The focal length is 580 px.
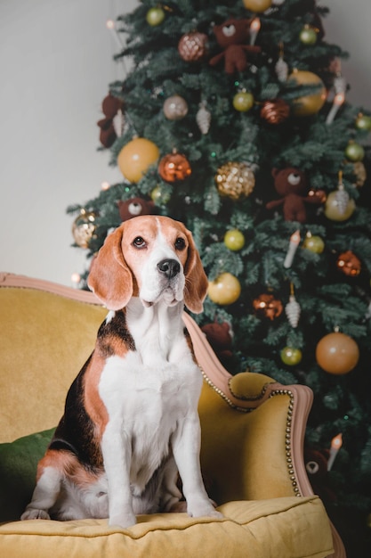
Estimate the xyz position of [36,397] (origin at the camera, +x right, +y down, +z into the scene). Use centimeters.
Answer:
(-60, 47, 230)

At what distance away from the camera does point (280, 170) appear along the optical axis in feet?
10.2

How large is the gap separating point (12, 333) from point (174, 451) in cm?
97

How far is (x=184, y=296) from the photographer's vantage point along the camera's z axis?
182 cm

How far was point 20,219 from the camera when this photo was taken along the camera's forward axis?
3.50m

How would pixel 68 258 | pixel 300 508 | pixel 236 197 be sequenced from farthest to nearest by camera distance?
pixel 68 258, pixel 236 197, pixel 300 508

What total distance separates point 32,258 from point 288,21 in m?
1.99

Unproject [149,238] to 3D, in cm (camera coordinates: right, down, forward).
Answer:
(-11, -12, 173)

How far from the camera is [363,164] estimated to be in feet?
11.1

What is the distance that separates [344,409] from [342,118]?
160 centimetres

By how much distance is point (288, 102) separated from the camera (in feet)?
10.0

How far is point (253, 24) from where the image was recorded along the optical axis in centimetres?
292

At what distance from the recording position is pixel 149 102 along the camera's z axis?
2.97 m

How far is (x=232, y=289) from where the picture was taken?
2809mm

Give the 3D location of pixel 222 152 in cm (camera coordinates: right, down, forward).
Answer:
(19, -63, 287)

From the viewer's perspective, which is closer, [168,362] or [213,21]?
[168,362]

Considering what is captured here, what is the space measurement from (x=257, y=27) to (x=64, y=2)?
56.6 inches

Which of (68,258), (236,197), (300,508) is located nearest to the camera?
(300,508)

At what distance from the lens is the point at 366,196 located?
137 inches

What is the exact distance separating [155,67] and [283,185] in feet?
2.92

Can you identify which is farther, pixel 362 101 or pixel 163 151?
pixel 362 101

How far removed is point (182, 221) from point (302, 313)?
0.82 meters

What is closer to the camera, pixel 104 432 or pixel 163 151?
pixel 104 432
